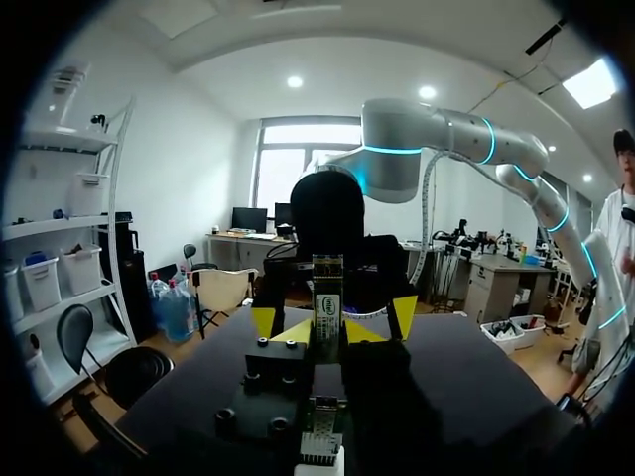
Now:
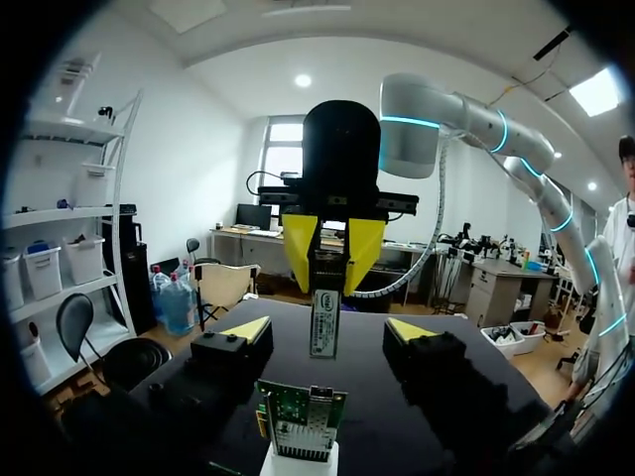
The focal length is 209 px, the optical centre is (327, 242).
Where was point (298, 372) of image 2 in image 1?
hidden
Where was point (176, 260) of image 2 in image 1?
[173, 266]
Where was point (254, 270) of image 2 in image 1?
[252, 274]
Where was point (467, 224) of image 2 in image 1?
[463, 220]
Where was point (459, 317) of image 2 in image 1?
[459, 316]
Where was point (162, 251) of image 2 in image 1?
[159, 257]
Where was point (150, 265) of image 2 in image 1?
[148, 272]
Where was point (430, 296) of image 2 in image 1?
[428, 293]
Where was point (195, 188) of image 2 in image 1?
[190, 194]
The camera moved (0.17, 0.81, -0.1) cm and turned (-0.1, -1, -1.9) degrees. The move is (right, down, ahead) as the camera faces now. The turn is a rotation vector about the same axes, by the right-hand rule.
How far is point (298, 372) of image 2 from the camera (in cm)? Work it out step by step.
Same point in image 1: hidden, so can't triangulate
Depth by eye ≈ 30.7 cm
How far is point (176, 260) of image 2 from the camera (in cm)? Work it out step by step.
Same point in image 1: (173, 266)
Lens distortion: too large to triangulate
Depth by eye ≈ 189.1 cm
